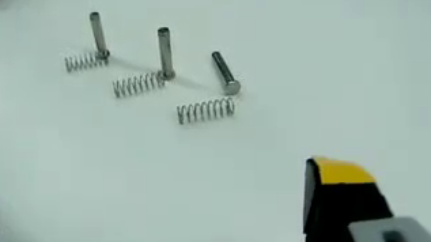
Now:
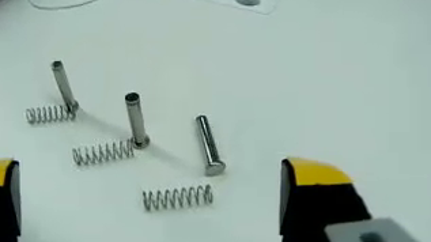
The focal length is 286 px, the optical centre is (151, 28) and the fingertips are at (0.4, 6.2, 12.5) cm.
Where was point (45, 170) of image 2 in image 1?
[87, 104]
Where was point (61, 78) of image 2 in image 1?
[97, 27]
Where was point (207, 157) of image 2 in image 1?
[224, 82]
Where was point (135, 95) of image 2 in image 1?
[165, 29]
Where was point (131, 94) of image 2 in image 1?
[162, 28]
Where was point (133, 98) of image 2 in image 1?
[164, 31]
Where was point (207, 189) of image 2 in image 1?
[229, 101]
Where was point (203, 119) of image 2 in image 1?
[217, 55]
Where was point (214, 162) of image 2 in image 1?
[231, 82]
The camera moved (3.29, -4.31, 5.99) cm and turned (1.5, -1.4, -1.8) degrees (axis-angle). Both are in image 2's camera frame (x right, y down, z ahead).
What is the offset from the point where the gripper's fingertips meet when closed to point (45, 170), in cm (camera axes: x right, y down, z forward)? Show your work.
Match in image 1: (87, 104)
Lens distortion: too large to triangulate
Depth ~ 21.7 cm
Right of the camera ~ -9.3 cm
Down from the camera ~ 12.5 cm
From the fingertips = (right, down, depth) - fingertips = (-9.3, 12.5, 21.7) - (0.4, 6.2, 12.5) = (-9.7, 6.3, 9.2) cm
Between the fingers? no
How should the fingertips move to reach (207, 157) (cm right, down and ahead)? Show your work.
Match in image 1: (224, 82)
Lens distortion: too large to triangulate
Depth ~ 21.2 cm
Right of the camera ~ 4.5 cm
Down from the camera ~ 10.4 cm
From the fingertips = (right, down, depth) - fingertips = (4.5, 10.4, 21.2) - (0.4, 6.2, 12.5) = (4.1, 4.2, 8.7) cm
Between the fingers? no
